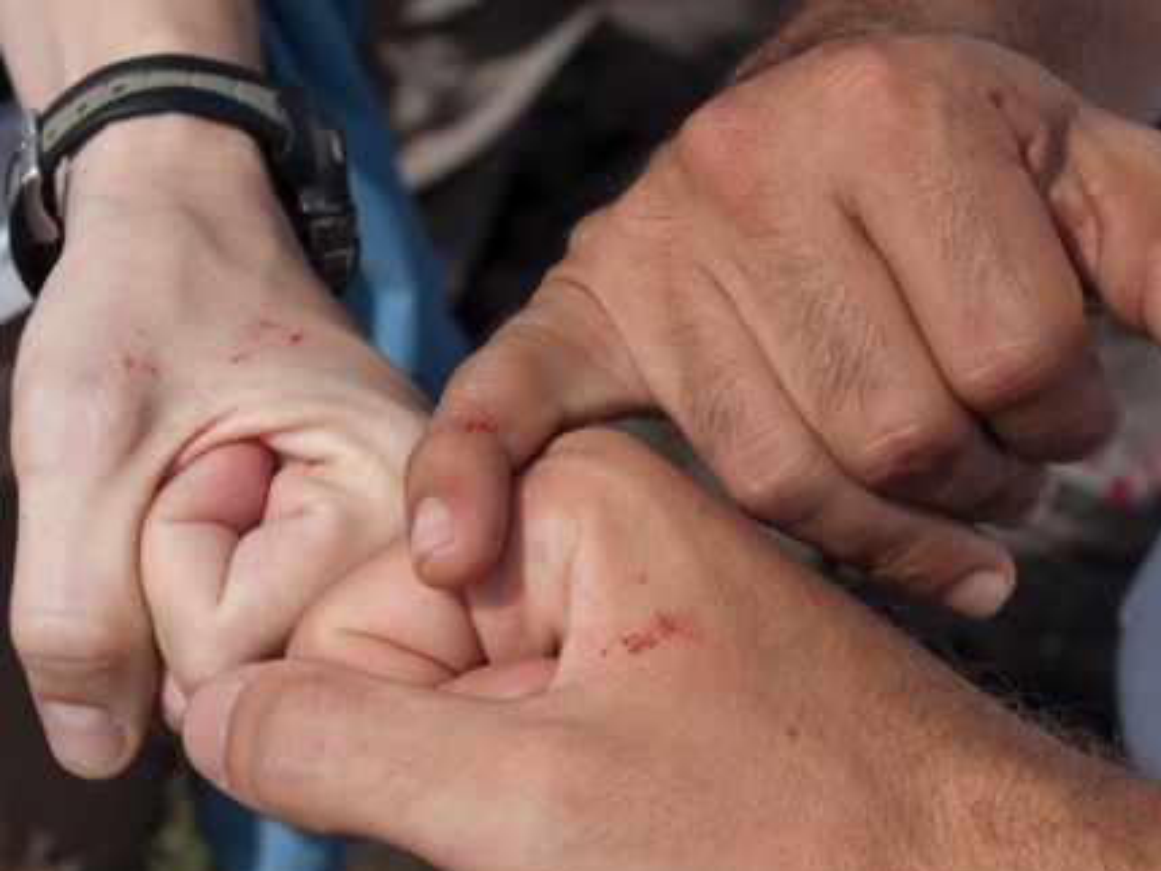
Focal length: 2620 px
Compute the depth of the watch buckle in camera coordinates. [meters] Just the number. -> 0.437
